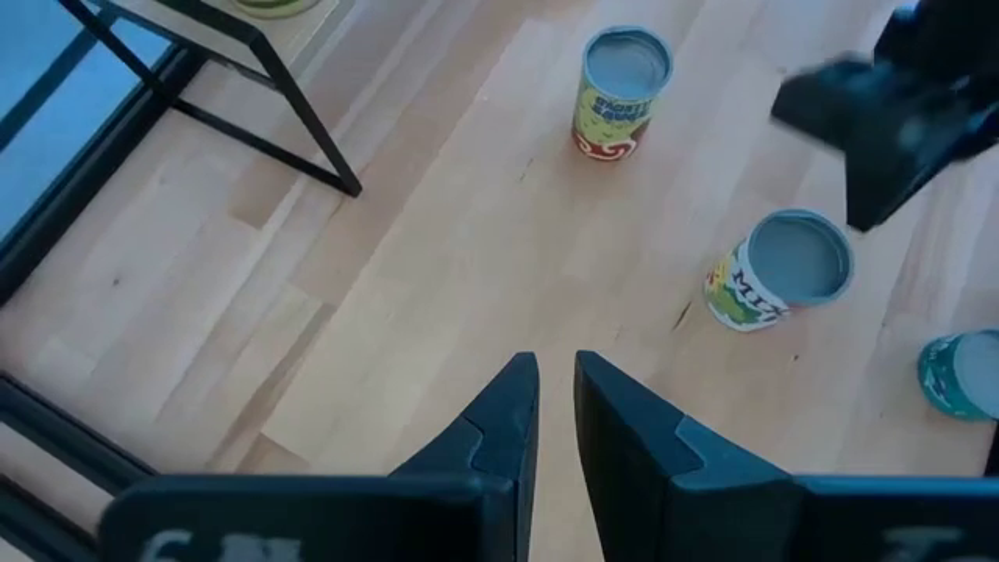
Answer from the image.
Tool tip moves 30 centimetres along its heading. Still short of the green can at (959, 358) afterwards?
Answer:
nope
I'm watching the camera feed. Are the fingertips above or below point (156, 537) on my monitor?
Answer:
The fingertips appear above point (156, 537) in the picture.
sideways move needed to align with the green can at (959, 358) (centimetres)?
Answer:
I need to move sideways to line up with the green can at (959, 358), and the move is 30.4 centimetres to the right.
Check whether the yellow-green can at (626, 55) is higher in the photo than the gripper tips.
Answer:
Yep.
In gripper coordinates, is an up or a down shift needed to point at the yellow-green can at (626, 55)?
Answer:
In gripper coordinates, the vertical direction toward the yellow-green can at (626, 55) is up.
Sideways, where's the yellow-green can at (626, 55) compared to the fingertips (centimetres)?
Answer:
I need to move sideways to line up with the yellow-green can at (626, 55), and the move is 7.8 centimetres to the right.
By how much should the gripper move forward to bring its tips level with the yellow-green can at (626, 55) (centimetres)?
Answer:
To be level with the yellow-green can at (626, 55), the gripper must still advance 30.2 centimetres.
